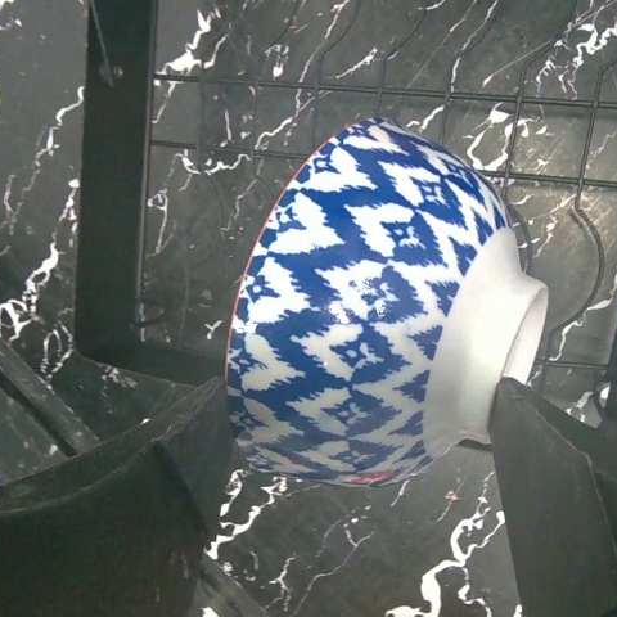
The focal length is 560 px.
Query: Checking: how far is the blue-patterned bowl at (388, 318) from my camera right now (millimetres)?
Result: The blue-patterned bowl at (388, 318) sits about 124mm away.
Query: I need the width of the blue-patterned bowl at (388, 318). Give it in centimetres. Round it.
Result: The blue-patterned bowl at (388, 318): about 7cm.
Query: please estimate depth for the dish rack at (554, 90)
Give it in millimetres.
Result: 287mm.
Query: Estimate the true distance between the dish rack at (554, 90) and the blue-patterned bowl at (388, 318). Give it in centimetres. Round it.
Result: About 22cm.
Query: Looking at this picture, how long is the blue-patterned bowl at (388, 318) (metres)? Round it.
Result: Roughly 0.09m at its longest.
